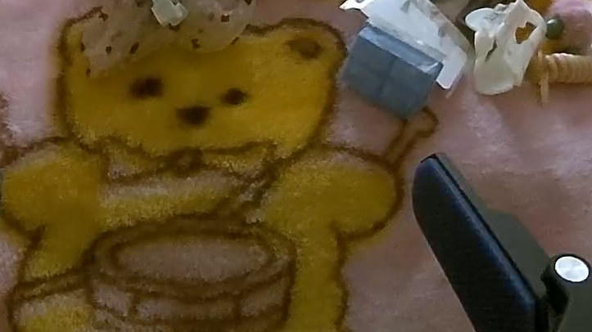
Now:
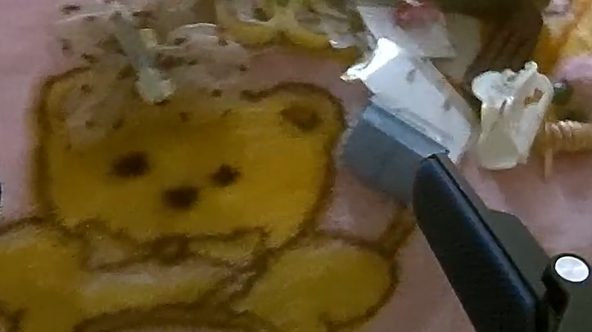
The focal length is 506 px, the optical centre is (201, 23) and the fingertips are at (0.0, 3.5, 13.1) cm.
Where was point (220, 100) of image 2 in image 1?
[228, 27]
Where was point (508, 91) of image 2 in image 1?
[499, 19]
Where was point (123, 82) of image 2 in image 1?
[139, 10]
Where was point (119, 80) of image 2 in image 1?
[135, 8]
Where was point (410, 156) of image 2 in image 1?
[407, 68]
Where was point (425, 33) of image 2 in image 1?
out of view
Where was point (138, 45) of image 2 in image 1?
out of view
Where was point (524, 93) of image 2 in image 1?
[515, 22]
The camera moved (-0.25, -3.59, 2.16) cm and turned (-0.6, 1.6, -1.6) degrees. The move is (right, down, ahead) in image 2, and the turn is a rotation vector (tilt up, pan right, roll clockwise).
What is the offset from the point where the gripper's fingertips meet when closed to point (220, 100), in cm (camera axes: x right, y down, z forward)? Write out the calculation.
Same point in image 1: (228, 27)
Lens distortion: small
Corrected for the turn = (228, 27) rotated by (0.6, -1.6, 1.6) degrees = (214, 22)
Shift in y = 22 - 100 = -78 px
Pixels from centre = 22 - 23 = -1 px
Depth = (focal length * move down - pixels from centre * move ahead) / shift = (506 * (-3.59) - (-1) * 2.16) / (-78) = (-1816.54 - (-2.16)) / (-78) = -1814.38 / (-78) = 23.3 cm
Right of the camera = (x - centre x) * depth / focal length = (220 - 201) * 23.3 / 506 = 0.9 cm
Down from the camera = (y - centre y) * depth / focal length = (100 - 23) * 23.3 / 506 = 3.5 cm
From the fingertips = (right, down, depth) - fingertips = (0.9, 3.5, 23.3) - (0.0, 3.5, 13.1) = (0.9, 0.0, 10.2) cm
Between the fingers? no
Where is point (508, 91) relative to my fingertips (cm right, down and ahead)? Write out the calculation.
Same point in image 1: (499, 19)
Lens distortion: too large to triangulate
Estimated depth ~ 22.7 cm
Right of the camera ~ 15.9 cm
Down from the camera ~ 3.5 cm
From the fingertips = (right, down, depth) - fingertips = (15.9, 3.5, 22.7) - (0.0, 3.5, 13.1) = (15.9, 0.0, 9.6) cm
Between the fingers? no
